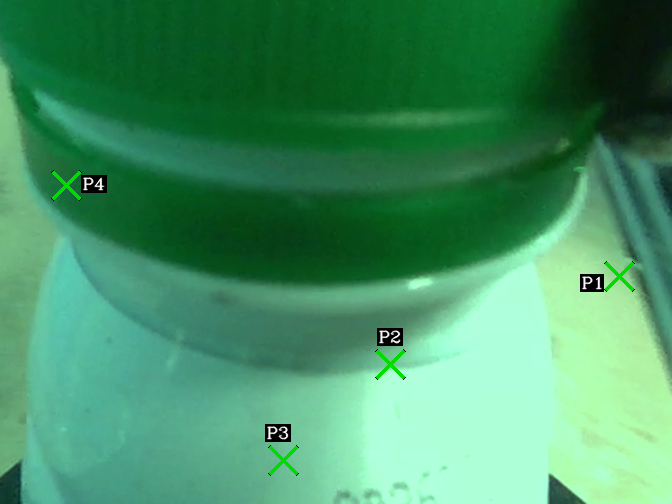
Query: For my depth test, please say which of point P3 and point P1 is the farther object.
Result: Point P1.
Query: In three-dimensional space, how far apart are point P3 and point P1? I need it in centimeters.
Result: About 38.3 cm.
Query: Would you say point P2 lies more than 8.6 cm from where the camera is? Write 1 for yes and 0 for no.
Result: 0
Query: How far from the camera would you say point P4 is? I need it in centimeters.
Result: About 6.0 cm.
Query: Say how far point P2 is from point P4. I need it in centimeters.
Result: About 3.5 cm.
